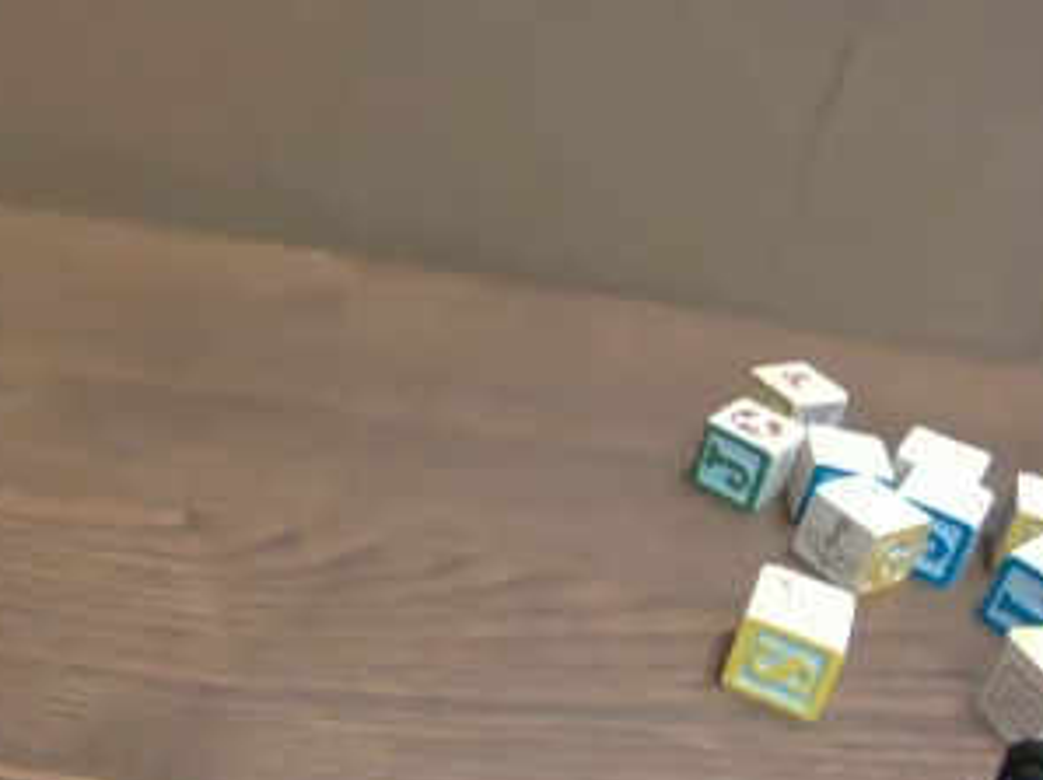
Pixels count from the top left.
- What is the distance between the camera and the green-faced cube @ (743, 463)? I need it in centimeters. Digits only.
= 43.8
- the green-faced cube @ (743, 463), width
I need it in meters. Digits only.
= 0.035
